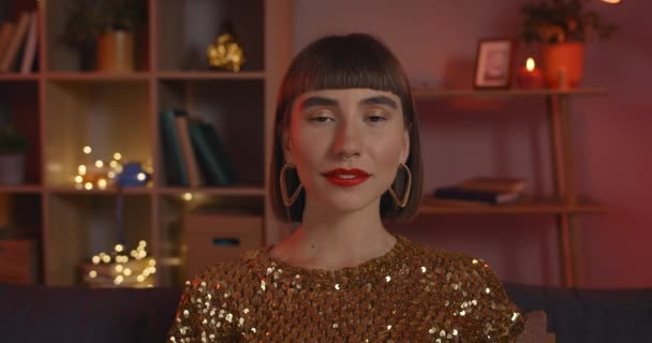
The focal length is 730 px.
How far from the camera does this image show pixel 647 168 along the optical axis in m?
2.55

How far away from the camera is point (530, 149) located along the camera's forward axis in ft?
8.58

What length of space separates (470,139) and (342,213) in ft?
5.52

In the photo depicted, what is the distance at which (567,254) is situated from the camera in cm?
237

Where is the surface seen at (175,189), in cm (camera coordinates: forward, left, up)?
(236, 49, -6)

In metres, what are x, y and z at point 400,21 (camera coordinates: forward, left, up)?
(2.62, -0.27, 0.54)

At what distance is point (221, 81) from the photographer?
2.67 metres

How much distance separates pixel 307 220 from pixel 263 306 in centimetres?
14

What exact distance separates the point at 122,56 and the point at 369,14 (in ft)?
2.88

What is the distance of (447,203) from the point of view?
233cm

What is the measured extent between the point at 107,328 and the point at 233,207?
134 cm

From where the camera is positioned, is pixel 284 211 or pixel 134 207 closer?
pixel 284 211

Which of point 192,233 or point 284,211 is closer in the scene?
point 284,211

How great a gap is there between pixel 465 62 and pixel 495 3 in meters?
0.23

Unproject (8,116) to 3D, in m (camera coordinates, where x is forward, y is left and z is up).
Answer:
(2.80, 1.23, 0.21)

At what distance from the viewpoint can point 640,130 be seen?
8.31 ft

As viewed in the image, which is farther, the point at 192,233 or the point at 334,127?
the point at 192,233

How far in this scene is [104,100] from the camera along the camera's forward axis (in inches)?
109

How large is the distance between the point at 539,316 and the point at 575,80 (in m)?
1.35

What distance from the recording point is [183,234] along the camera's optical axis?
2.58 metres

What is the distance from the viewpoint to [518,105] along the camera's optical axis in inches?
103
